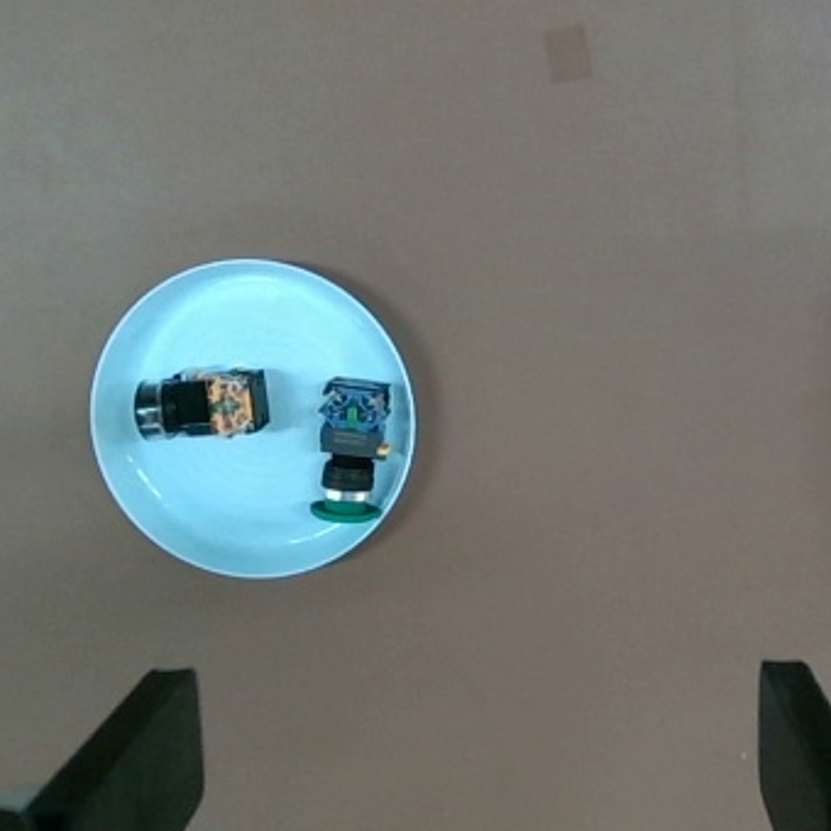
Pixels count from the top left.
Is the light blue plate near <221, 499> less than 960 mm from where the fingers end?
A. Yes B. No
A.
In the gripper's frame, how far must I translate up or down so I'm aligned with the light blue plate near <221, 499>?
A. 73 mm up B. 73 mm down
B.
